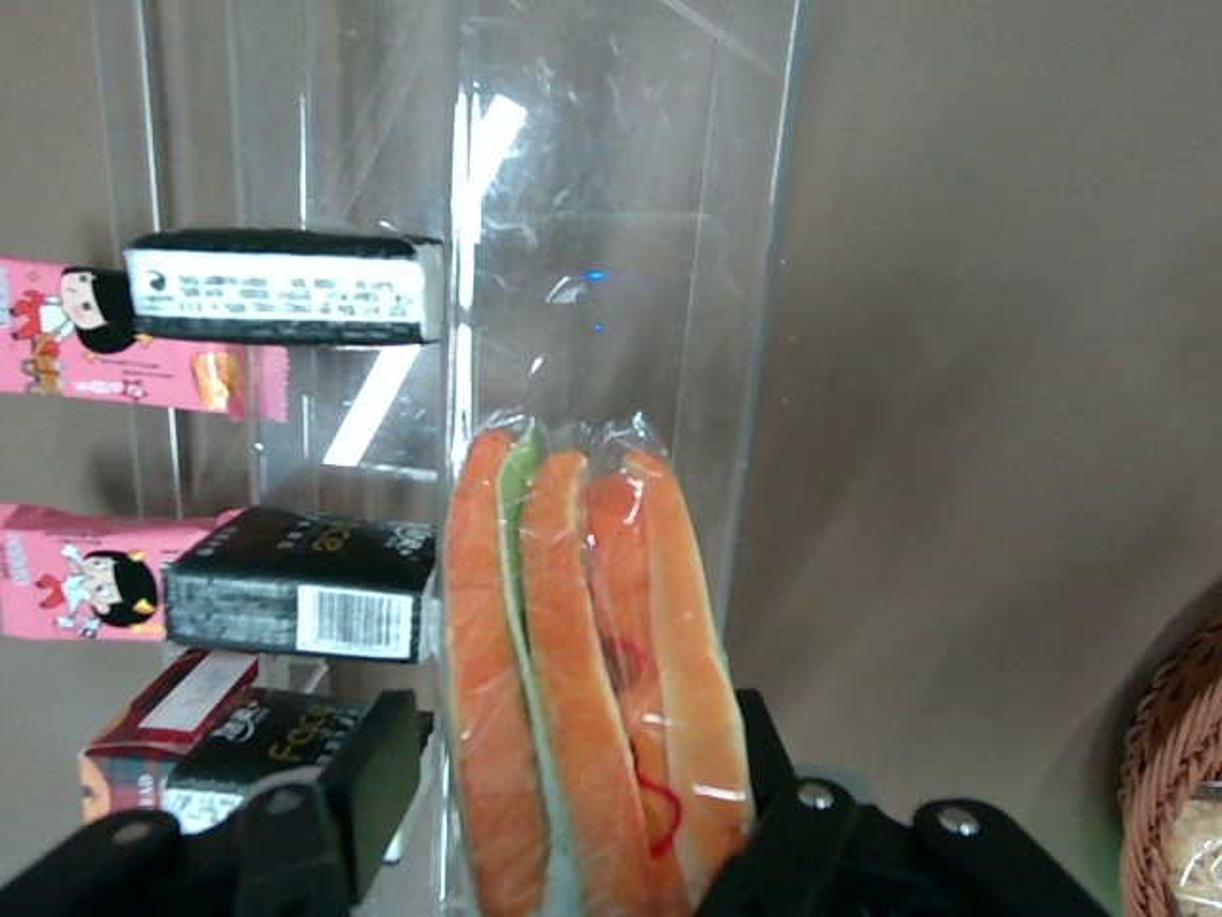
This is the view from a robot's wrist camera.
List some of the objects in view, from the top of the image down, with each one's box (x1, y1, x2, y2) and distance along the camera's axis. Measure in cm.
clear plastic container: [94, 0, 804, 621]; 30.8 cm
black box: [124, 227, 445, 344]; 18.2 cm
pink snack packet: [0, 258, 288, 420]; 26.3 cm
clear plastic food bag: [445, 416, 754, 915]; 11.7 cm
pink snack packet: [0, 502, 233, 640]; 28.9 cm
black box: [164, 506, 435, 663]; 20.5 cm
brown wicker basket: [1119, 613, 1222, 917]; 31.1 cm
dark red box: [78, 650, 258, 823]; 26.0 cm
black box: [160, 688, 370, 833]; 24.3 cm

